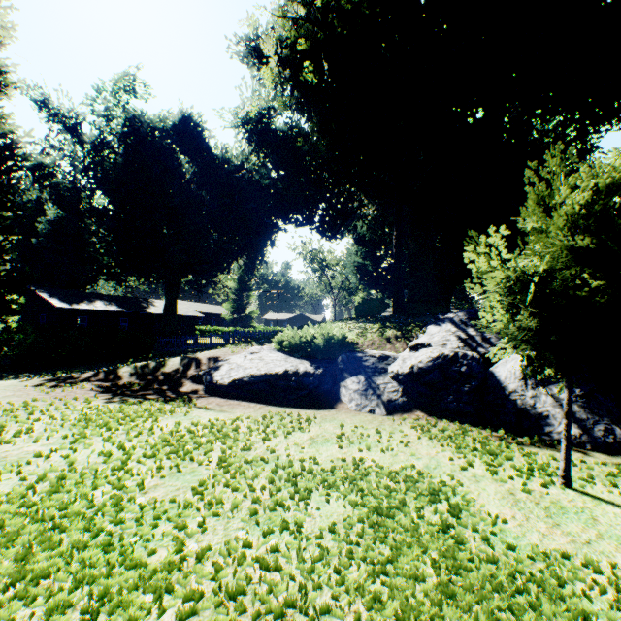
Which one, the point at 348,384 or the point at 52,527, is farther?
the point at 348,384

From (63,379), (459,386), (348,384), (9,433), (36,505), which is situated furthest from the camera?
(63,379)

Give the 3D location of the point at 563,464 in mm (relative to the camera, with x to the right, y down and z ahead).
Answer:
(3784, 2302, 4648)

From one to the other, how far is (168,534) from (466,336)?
8773 mm

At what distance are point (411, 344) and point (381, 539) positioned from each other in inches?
282

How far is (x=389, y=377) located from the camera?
9.02 metres

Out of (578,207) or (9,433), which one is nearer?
(578,207)

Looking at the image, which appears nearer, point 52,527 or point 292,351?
point 52,527

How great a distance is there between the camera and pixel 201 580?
8.46 feet

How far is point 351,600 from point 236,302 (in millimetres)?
71877

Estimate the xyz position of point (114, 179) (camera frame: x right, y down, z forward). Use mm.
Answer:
(-21239, -14212, 33562)

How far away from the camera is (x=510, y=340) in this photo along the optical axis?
4.29m

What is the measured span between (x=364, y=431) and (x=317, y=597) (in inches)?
169

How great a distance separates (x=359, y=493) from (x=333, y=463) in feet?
3.01

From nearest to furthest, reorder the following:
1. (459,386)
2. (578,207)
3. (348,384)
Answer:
(578,207) → (459,386) → (348,384)

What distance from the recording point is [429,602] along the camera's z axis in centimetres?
254

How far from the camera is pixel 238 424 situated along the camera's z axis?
21.5 feet

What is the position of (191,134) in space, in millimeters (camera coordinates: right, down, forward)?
(-12178, -18044, 31812)

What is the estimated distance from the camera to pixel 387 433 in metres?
6.61

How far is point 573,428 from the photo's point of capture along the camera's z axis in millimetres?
6473

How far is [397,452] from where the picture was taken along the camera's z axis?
216 inches

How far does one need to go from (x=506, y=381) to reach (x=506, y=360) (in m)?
0.68

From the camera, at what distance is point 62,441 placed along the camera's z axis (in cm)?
532
